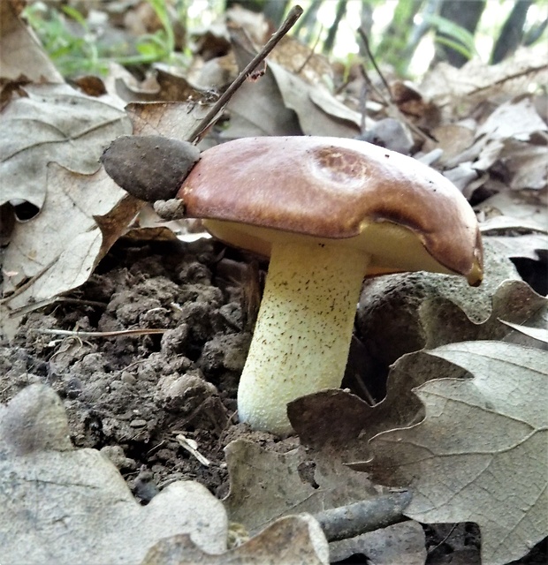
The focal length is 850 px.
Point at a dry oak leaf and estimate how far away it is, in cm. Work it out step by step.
Pixel: (285, 484)
Opposite edges: (231, 484), (376, 491)
Apparent span = sqrt((376 - 231)^2 + (491 - 484)^2) = 145 px
Physical span: about 3.6 cm
Distance from the camera = focal length * physical span / apparent span = 850 * 3.6 / 145 = 21.1 cm
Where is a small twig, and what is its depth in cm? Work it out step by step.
Pixel: (247, 73)
Opposite edges: (188, 140), (301, 8)
Apparent span = sqrt((301 - 188)^2 + (140 - 8)^2) = 174 px
Physical span: about 5.0 cm
Distance from the camera = focal length * physical span / apparent span = 850 * 5.0 / 174 = 24.4 cm
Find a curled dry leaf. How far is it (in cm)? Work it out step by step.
Pixel: (410, 374)
Opposite edges: (308, 445), (532, 290)
Apparent span = sqrt((532 - 308)^2 + (445 - 290)^2) = 272 px
Physical span: about 7.2 cm
Distance from the camera = focal length * physical span / apparent span = 850 * 7.2 / 272 = 22.5 cm
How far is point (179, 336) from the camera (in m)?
0.259
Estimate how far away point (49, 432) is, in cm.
20.2
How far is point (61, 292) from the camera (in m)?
0.263
